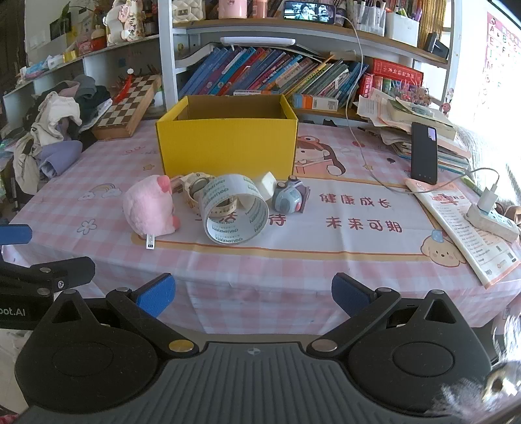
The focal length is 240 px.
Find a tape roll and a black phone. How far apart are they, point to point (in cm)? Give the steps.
Tape roll: pixel (250, 221), depth ≈ 34.1 cm
Black phone: pixel (424, 149), depth ≈ 47.0 cm
Gap in the image plane ≈ 45.6 cm
Depth gap = 47.0 - 34.1 = 12.9 cm
Straight-line distance = √(gap in the image plane² + depth gap²) = √(45.6² + 12.9²) = 47.4 cm
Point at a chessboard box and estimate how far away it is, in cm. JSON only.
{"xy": [105, 130], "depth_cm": 60.8}
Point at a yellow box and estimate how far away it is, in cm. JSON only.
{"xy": [216, 136], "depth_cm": 38.6}
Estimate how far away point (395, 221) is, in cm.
36.2
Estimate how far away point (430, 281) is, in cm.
26.6
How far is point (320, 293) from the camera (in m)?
0.270
